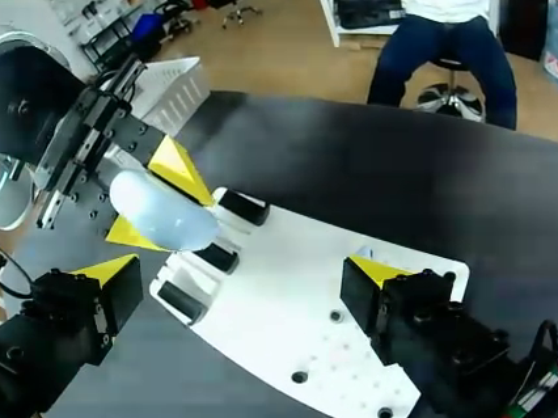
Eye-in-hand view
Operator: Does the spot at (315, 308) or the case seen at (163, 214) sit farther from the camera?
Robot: I think the spot at (315, 308).
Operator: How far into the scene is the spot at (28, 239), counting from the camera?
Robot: The spot at (28, 239) sits about 46.3 cm away.
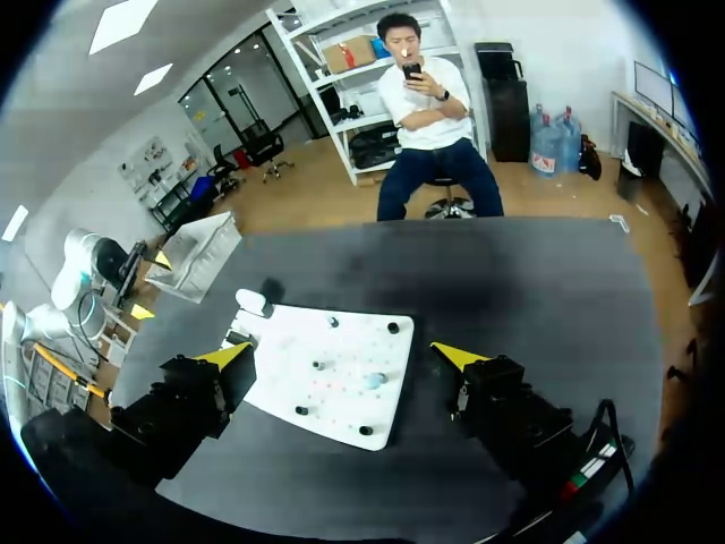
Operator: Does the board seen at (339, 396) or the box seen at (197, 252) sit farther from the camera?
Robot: I think the box.
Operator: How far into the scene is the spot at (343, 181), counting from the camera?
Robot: The spot at (343, 181) sits about 224.8 cm away.
